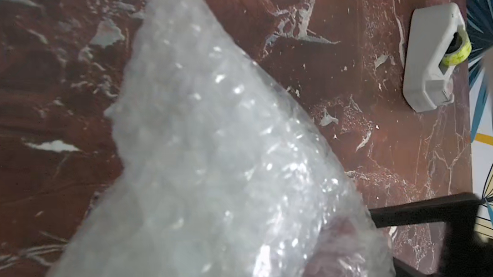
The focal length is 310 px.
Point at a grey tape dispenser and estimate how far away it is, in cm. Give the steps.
Location: (430, 58)
Opposite edges: (406, 54), (463, 61)
Apparent size = sqrt((463 - 406)^2 + (61 - 54)^2) = 57 px
Real size: about 6.5 cm
Depth = focal length * real size / apparent size = 310 * 6.5 / 57 = 35.4 cm
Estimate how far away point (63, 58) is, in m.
0.12
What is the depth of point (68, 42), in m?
0.12
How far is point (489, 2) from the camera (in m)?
0.61
